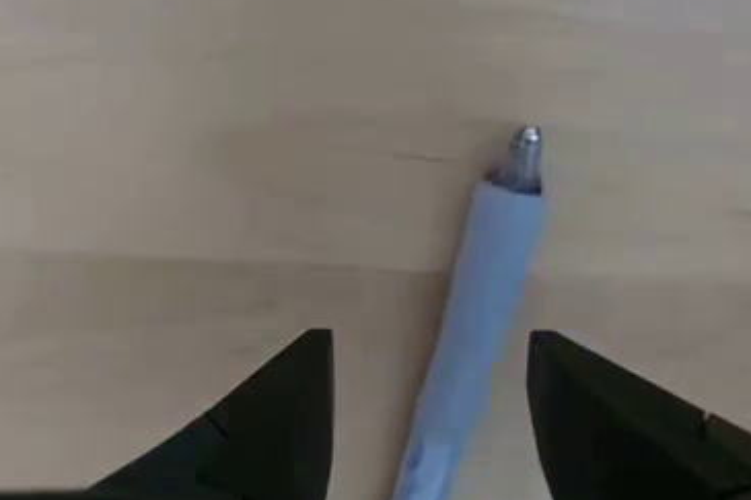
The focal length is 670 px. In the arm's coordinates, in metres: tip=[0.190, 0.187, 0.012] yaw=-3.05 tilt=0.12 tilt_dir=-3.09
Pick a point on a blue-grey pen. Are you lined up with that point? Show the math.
Blue-grey pen: at (509, 210)
Spot straight below the gripper: (400, 290)
Error right in the image ≈ 0.019 m
Error up in the image ≈ 0.018 m
Image right, in the arm's axes = (cos(yaw), sin(yaw)) = (cos(-3.05), sin(-3.05)) = (-0.996, -0.091)
Image up, in the arm's axes = (-sin(yaw), cos(yaw)) = (0.091, -0.996)
Move = error right × image right + error up × image up = 0.019 × (-0.996, -0.091) + 0.018 × (0.091, -0.996) = (-0.017, -0.020) m
New position = tip + move = (0.190, 0.187) + (-0.017, -0.020) = (0.173, 0.167) m
Length of the move = √((-0.017)² + (-0.020)²) = 0.026 m
Lined up (within 0.02 m)? 0.026 ≥ 0.02, so no
